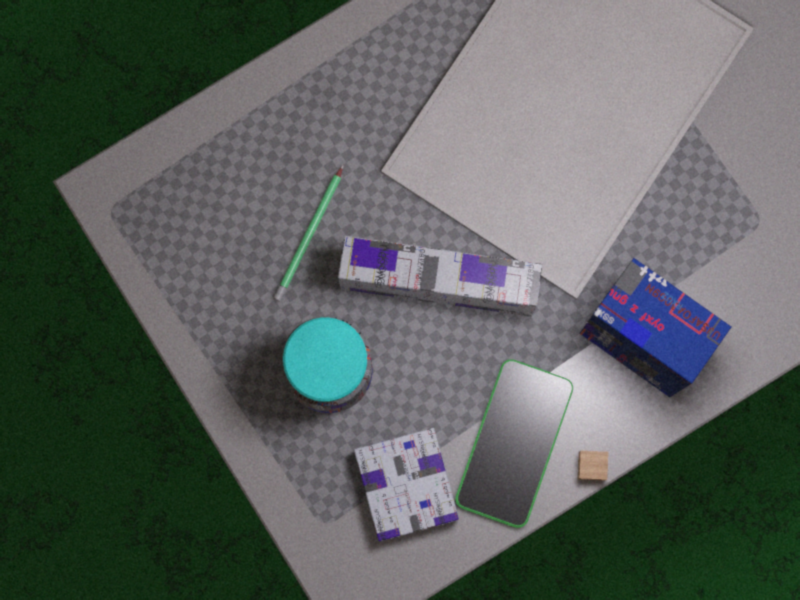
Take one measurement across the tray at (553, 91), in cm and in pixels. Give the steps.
Real size ≈ 21.3 cm
Edges: (471, 37), (664, 164)
Size in pixels = sqrt((664 - 471)^2 + (164 - 37)^2) = 231 px
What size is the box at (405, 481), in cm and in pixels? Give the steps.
Real size ≈ 8.3 cm
Edges: (394, 439), (418, 530)
Size in pixels = sqrt((418 - 394)^2 + (530 - 439)^2) = 94 px
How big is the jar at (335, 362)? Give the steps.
Real size ≈ 7.7 cm
Edges: (282, 373), (370, 356)
Size in pixels = sqrt((370 - 282)^2 + (373 - 356)^2) = 90 px
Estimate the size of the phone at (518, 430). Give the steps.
Real size ≈ 14.2 cm
Edges: (488, 517), (540, 369)
Size in pixels = sqrt((540 - 488)^2 + (517 - 369)^2) = 157 px
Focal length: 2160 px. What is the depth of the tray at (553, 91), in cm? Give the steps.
Depth = focal length * real size / size in pixels = 2160 * 21.3 / 231 = 199.2 cm
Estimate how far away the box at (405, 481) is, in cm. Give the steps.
Depth = focal length * real size / size in pixels = 2160 * 8.3 / 94 = 190.7 cm
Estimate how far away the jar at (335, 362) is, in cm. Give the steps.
Depth = focal length * real size / size in pixels = 2160 * 7.7 / 90 = 184.8 cm
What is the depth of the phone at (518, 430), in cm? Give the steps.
Depth = focal length * real size / size in pixels = 2160 * 14.2 / 157 = 195.4 cm
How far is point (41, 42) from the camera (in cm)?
281.4
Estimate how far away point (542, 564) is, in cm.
273.1
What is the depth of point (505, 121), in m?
1.992
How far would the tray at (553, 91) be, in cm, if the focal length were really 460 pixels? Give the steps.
Depth = focal length * real size / size in pixels = 460 * 21.3 / 231 = 42.4 cm
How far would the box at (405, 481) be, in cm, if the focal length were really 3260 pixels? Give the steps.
Depth = focal length * real size / size in pixels = 3260 * 8.3 / 94 = 287.9 cm
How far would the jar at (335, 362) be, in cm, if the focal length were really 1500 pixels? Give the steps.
Depth = focal length * real size / size in pixels = 1500 * 7.7 / 90 = 128.3 cm
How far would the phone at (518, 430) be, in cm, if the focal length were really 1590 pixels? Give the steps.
Depth = focal length * real size / size in pixels = 1590 * 14.2 / 157 = 143.8 cm
